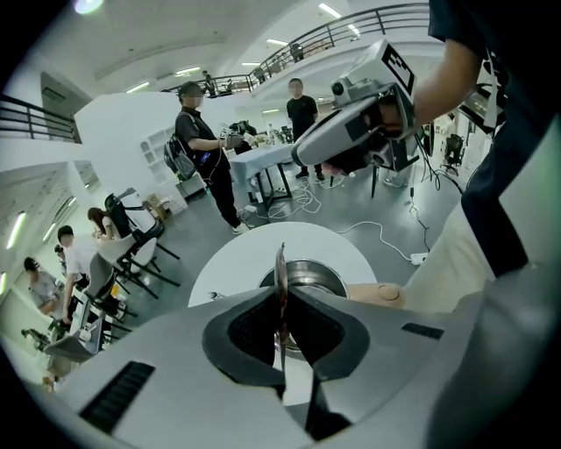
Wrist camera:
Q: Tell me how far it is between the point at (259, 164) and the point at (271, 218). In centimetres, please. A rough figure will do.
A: Just about 74 centimetres.
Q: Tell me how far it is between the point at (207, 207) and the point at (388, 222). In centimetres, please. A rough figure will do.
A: Just about 310 centimetres.
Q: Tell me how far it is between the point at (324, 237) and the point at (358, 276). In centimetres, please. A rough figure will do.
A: Just about 17 centimetres.
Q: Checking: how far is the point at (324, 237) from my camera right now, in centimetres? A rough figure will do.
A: 44 centimetres.
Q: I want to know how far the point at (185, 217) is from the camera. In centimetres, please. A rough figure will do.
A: Its depth is about 251 centimetres.
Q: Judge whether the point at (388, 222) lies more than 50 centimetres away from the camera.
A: yep
